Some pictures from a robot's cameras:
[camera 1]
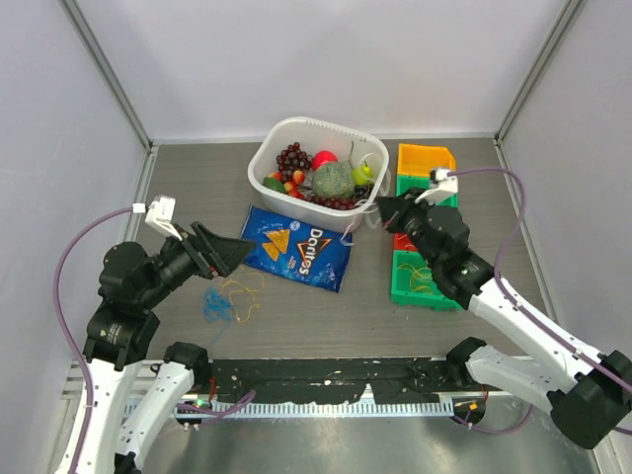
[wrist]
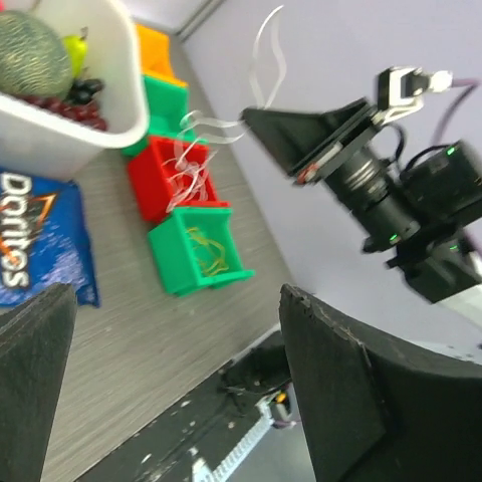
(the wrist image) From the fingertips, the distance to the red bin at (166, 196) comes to 43.6 cm.
